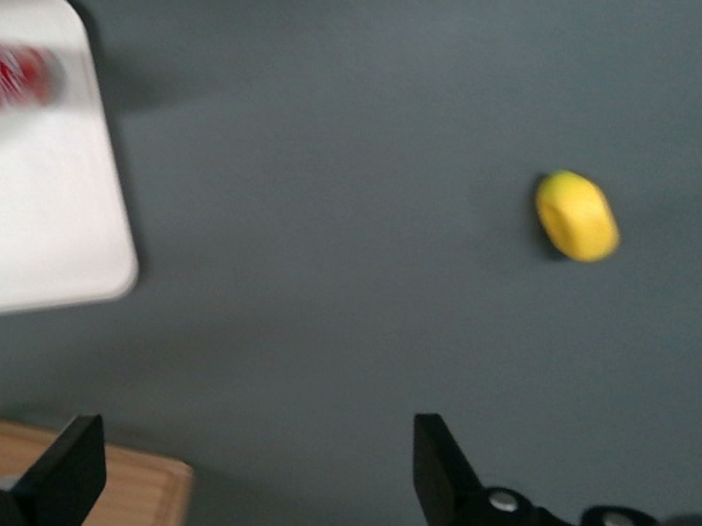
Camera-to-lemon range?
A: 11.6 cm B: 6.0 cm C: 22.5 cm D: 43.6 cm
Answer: D: 43.6 cm
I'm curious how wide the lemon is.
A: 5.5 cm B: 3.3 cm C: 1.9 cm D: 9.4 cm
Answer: A: 5.5 cm
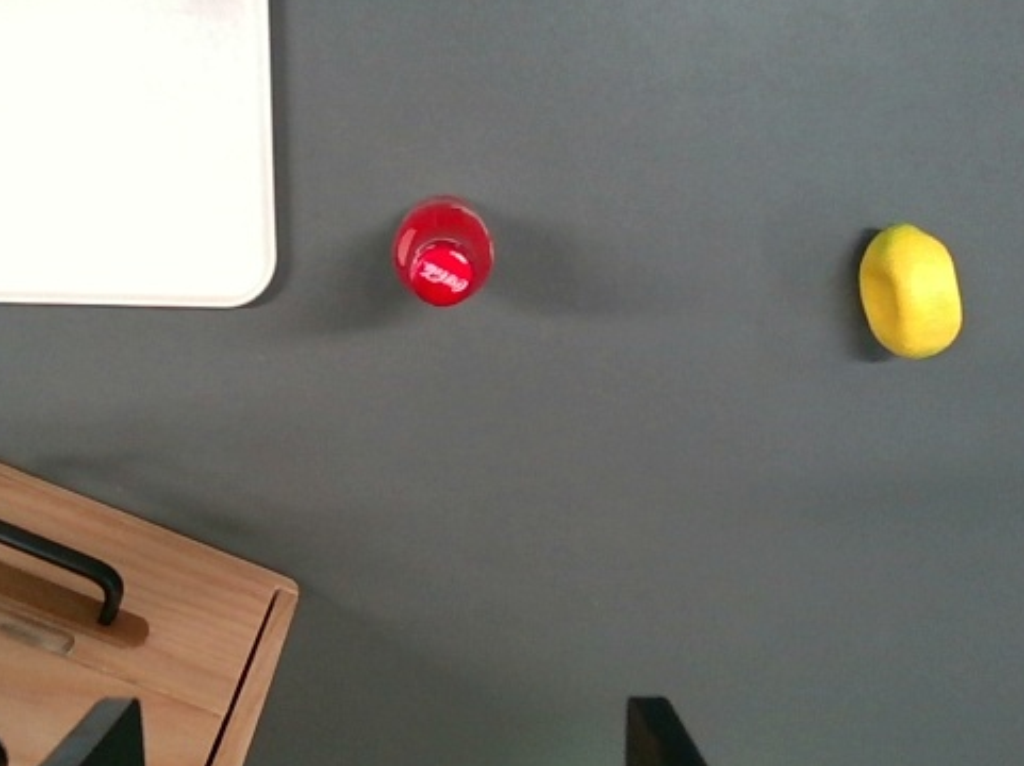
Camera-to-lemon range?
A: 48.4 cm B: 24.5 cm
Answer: A: 48.4 cm
